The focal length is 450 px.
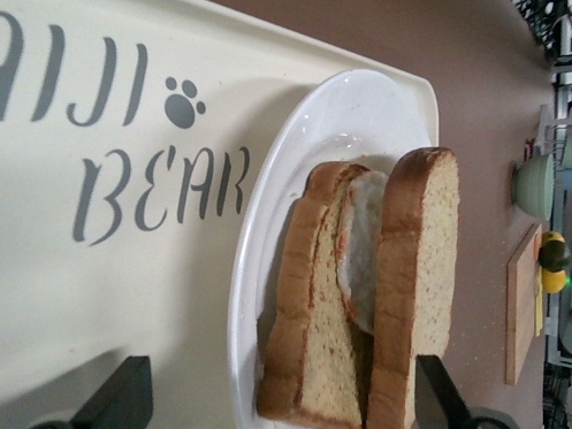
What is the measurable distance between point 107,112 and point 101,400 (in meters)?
0.089

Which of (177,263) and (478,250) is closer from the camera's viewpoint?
(177,263)

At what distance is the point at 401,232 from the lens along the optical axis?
0.205m

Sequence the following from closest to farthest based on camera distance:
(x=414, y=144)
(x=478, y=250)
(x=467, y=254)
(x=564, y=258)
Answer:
1. (x=414, y=144)
2. (x=467, y=254)
3. (x=478, y=250)
4. (x=564, y=258)

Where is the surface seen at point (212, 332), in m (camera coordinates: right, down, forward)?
(-0.032, 0.051, 0.198)

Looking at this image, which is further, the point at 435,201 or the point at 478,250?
the point at 478,250

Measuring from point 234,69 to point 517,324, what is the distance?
0.788 meters

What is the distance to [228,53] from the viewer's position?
0.636 feet

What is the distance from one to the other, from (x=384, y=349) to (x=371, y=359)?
0.022 metres

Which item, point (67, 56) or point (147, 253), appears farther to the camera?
point (147, 253)

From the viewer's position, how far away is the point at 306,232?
208 mm

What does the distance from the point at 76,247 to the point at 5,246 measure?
0.067 ft

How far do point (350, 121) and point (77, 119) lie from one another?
0.142 meters

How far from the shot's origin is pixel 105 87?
0.150 meters

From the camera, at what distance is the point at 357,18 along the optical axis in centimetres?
28.8

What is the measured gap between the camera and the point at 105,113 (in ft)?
0.495

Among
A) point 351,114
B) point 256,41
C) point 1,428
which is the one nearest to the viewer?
point 1,428

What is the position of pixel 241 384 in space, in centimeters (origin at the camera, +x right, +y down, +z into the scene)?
(-1.6, 6.0, 16.1)

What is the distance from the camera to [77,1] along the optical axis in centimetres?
14.1

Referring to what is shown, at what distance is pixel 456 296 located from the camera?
19.90 inches

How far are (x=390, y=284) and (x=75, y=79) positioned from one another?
15.4cm

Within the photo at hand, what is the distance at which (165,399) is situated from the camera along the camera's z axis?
178 millimetres

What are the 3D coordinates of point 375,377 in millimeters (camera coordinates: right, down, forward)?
(45, 81, 221)
